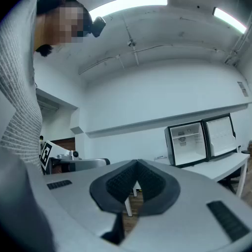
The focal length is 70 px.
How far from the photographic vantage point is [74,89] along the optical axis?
1794 mm

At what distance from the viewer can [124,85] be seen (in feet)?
5.604

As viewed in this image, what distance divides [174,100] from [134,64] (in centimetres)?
147.3

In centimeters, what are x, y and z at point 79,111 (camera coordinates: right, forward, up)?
(-127.3, 190.1, 37.2)

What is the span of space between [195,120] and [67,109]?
3641 mm

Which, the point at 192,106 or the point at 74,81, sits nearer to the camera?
the point at 192,106

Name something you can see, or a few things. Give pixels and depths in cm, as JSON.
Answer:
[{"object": "fridge", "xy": [189, 142], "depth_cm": 76.9}]

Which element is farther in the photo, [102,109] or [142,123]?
[102,109]

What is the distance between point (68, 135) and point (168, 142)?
275.0 centimetres

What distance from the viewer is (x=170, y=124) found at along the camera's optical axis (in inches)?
50.82

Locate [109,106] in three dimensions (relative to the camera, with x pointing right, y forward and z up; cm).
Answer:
(-38.4, 174.4, 45.7)

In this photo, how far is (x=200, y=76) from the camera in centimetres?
104.0

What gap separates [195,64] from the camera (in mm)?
1089

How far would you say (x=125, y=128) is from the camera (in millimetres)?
1626

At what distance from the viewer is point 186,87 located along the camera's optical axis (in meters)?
1.160

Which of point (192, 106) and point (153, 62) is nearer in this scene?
point (192, 106)

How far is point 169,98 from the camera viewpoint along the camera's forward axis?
49.88 inches

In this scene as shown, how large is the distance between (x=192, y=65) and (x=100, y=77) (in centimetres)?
267.5
